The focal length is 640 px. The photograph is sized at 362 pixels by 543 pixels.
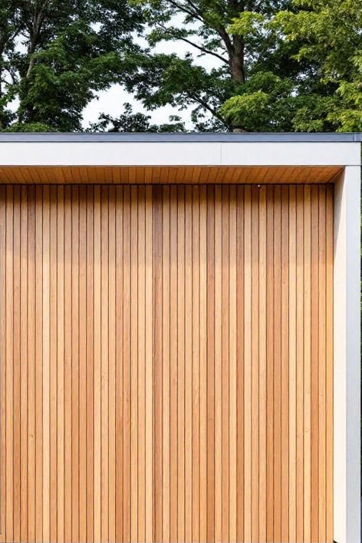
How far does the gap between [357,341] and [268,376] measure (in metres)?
0.90

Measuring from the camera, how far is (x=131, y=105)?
611 inches

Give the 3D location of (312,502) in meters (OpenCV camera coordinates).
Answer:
(1.30, 2.28, 6.16)

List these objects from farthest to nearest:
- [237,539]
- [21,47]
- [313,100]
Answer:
[21,47], [313,100], [237,539]

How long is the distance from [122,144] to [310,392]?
3.02 m

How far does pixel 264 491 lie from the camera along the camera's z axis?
614 cm

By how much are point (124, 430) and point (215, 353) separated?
3.92 feet

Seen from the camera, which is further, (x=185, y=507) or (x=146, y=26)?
(x=146, y=26)

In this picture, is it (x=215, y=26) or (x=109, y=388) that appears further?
(x=215, y=26)

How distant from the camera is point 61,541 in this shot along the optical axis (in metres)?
5.90

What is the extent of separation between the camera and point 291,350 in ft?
21.1

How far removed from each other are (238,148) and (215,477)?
3.15m

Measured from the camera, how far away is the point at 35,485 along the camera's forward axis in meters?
5.97

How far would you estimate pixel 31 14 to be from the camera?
1519 cm

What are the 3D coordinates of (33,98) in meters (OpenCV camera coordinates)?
(-3.21, -3.69, 14.09)

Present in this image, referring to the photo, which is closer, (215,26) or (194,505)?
(194,505)

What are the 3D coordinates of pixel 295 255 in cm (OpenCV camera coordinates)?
(114, -14, 659)

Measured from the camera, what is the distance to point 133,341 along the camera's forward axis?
6.34m

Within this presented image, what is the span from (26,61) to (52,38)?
81cm

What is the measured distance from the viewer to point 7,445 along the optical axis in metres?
6.01

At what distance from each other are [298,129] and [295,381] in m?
7.55

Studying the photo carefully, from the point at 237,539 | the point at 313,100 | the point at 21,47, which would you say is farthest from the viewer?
the point at 21,47

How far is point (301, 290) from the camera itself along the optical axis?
6546 millimetres
